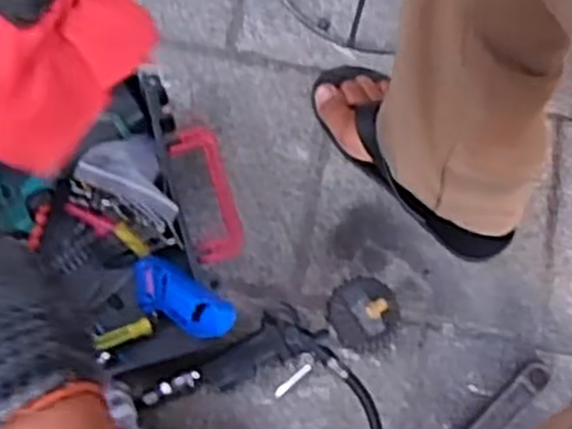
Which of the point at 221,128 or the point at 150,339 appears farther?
the point at 221,128

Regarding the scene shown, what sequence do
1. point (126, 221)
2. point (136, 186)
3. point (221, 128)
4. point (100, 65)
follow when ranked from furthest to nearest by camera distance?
1. point (221, 128)
2. point (126, 221)
3. point (136, 186)
4. point (100, 65)

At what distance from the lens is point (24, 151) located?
438mm

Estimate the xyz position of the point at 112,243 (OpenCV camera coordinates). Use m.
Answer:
(-0.173, 0.028, 0.819)

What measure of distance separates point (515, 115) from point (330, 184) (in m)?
0.248

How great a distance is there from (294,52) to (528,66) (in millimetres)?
346

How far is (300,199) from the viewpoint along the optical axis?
0.856 metres

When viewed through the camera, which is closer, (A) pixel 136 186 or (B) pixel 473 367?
(A) pixel 136 186

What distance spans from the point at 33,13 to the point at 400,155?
15.55 inches

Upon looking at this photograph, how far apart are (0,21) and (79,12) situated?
0.134ft

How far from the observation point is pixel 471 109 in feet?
2.139

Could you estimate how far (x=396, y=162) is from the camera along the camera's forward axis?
2.419 ft

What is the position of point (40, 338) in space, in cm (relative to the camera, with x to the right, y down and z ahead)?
(-8.2, 4.1, 27.6)

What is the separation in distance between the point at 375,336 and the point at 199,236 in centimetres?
20.2

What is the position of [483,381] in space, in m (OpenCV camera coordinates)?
(0.194, 0.162, 0.811)

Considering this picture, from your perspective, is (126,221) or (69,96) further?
(126,221)

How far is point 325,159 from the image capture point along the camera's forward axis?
855 millimetres

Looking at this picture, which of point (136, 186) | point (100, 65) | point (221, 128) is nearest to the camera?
point (100, 65)

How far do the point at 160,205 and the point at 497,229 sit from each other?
1.022 feet

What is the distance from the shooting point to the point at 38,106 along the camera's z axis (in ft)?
1.407

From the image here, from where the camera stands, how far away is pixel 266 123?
874mm

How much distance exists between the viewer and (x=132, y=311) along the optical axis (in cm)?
80.6

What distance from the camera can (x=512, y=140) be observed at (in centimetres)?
67.6
